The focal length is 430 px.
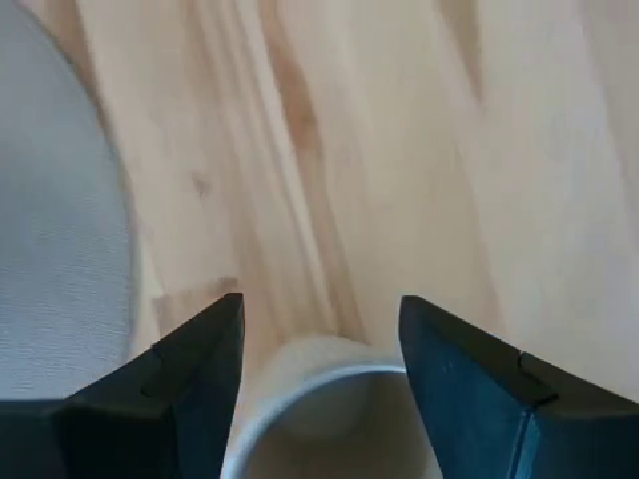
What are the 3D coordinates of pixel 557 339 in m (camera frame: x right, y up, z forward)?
(0.129, -0.055, 0.242)

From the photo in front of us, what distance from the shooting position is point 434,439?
0.089 m

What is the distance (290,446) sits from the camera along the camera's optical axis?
0.722ft

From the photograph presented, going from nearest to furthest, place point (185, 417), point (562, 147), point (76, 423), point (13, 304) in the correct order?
point (76, 423) < point (185, 417) < point (13, 304) < point (562, 147)

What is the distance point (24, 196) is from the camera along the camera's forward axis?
20.3 centimetres

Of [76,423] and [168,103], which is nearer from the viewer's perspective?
[76,423]

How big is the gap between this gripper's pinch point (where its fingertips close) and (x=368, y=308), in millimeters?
121

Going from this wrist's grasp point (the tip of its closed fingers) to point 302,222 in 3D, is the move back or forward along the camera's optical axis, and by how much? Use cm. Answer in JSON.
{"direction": "forward", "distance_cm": 11.4}

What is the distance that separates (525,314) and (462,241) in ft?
0.174

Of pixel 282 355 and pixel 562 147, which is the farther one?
pixel 562 147

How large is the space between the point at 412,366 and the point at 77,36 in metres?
0.224

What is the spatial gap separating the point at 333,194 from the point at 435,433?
0.153 m

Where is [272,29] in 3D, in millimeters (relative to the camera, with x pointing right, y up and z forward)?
(-25, 109, 224)

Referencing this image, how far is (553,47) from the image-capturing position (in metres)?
0.246

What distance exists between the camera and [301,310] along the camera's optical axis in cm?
22.2

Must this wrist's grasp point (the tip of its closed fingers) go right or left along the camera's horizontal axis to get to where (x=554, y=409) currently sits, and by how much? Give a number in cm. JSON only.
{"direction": "right", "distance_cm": 2.8}

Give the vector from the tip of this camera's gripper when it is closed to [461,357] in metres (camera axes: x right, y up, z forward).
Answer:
(0.022, 0.000, -0.032)

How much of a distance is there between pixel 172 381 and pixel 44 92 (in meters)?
0.208

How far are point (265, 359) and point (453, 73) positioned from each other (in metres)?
0.182

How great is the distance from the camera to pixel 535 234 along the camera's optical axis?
242 millimetres

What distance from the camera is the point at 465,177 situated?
0.778 ft

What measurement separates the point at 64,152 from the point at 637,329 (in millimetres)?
320

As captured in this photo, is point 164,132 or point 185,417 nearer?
point 185,417

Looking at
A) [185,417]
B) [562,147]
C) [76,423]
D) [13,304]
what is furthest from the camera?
[562,147]

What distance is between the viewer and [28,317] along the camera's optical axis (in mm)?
202

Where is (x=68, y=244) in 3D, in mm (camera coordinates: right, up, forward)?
(-125, -2, 206)

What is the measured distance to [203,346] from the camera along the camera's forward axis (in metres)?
0.074
